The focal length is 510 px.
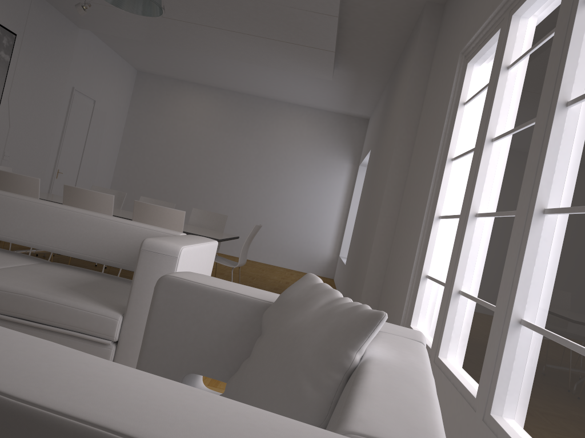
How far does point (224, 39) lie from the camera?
7.13 m

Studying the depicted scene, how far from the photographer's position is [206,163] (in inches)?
433

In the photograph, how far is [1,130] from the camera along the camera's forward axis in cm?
684

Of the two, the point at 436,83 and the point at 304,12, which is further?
the point at 304,12

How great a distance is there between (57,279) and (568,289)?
222 cm

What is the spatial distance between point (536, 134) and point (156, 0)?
8.23ft

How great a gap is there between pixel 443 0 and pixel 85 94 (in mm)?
6628

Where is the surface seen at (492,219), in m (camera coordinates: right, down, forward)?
(0.95, 0.05, 2.41)

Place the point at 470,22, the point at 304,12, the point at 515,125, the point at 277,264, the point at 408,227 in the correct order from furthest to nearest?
the point at 277,264 → the point at 304,12 → the point at 408,227 → the point at 470,22 → the point at 515,125

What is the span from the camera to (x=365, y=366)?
0.91m

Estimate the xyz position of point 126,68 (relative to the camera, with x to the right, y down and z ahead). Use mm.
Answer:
(-3466, -2922, 10578)

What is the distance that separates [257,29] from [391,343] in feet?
19.4

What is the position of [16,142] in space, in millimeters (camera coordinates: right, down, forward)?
(-3935, -943, 7216)

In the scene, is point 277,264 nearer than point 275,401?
No

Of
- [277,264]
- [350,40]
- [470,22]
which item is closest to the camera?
[470,22]

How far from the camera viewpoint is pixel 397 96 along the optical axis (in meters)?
5.89

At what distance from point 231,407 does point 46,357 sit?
24 centimetres

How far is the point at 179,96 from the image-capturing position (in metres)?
11.1

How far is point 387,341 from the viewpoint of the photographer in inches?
46.3

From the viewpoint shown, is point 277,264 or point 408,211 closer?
point 408,211

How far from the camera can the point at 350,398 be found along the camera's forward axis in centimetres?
74

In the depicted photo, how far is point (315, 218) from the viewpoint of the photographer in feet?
35.6

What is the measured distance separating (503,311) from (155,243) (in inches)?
56.2
